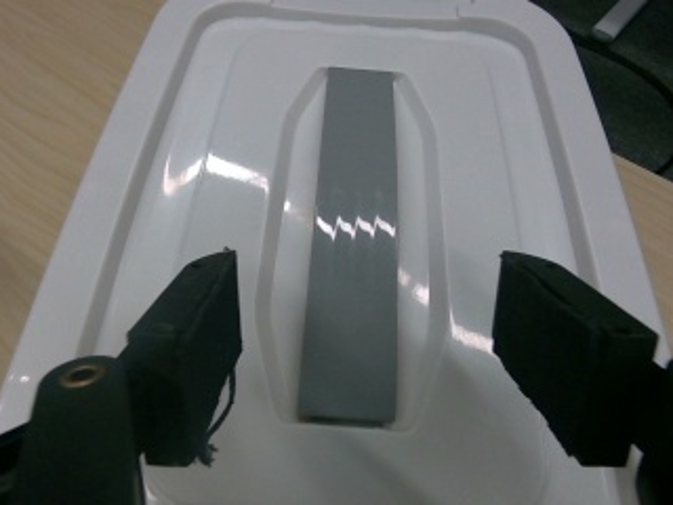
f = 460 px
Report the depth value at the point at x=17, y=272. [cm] 26.9 centimeters
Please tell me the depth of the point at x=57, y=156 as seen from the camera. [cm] 31.0 centimeters
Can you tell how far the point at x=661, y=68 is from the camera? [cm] 133.0 centimeters
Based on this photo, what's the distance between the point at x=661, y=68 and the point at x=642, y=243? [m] 1.376 meters
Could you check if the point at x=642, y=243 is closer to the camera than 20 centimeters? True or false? False
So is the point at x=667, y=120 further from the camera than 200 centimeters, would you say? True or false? False
